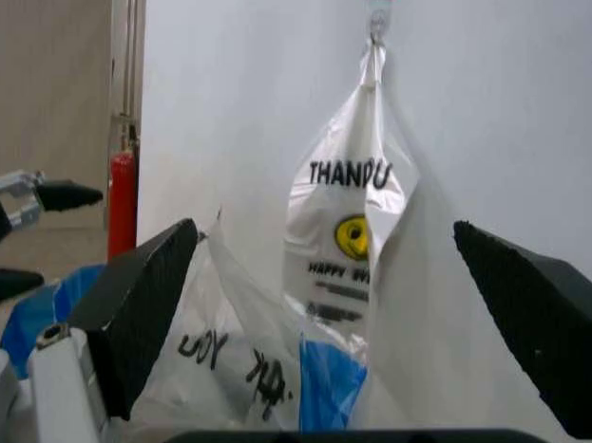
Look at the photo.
What's the camera depth reading for the spot at <479, 35>? Report lengths in inches. Answer in a sentence.
It's roughly 17.5 in from the lens.
Depth order question: does the spot at <322, 173> come after the spot at <541, 168> going away from the camera? Return a boolean.
True
What depth would a depth sensor at the camera report for the spot at <476, 171>? Report lengths in inches. Tell me briefly.
Roughly 17.6 in from the viewpoint.
What's the depth to the spot at <321, 302>? Report lengths in inches. Answer in a sentence.
The camera is 23.1 in from the spot at <321, 302>.
Under 17 in from the camera, the spot at <290, 285>? Return a boolean.
False
So how far away from us is the spot at <312, 280> in this picture? Report lengths in inches. Tell me briefly.
23.3 in.
how far apart the spot at <476, 171> and the spot at <479, 35>
Report lengths in inches. Answer in a sentence.
My estimate is 5.7 in.
